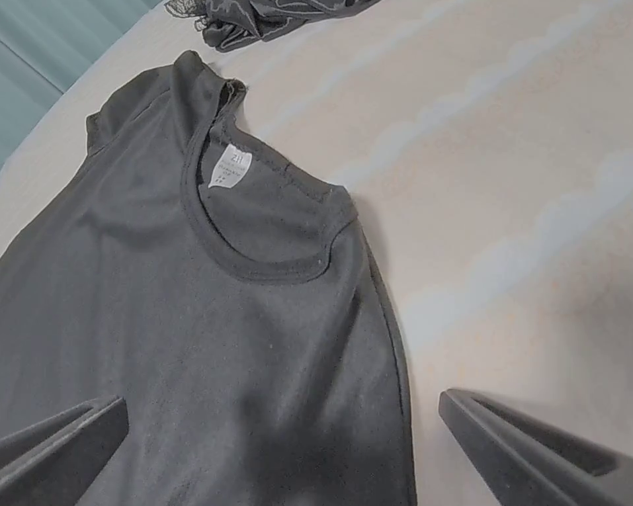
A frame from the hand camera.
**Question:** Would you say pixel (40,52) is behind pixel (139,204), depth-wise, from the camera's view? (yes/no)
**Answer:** yes

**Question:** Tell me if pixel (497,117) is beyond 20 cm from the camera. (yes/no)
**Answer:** no

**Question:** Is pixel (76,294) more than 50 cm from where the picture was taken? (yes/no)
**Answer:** no

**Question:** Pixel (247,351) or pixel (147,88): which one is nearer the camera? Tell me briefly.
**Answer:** Pixel (247,351), by the look of it.

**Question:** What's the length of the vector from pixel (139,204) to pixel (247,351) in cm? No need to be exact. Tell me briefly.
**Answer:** They're about 16 cm apart.

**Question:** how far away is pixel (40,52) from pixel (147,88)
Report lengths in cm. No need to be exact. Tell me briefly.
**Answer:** It's about 147 cm.

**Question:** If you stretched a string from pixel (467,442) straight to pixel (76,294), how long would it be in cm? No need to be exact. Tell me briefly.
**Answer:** Straight line: 26 cm.

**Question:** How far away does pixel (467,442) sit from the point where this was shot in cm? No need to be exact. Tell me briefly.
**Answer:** About 8 cm.

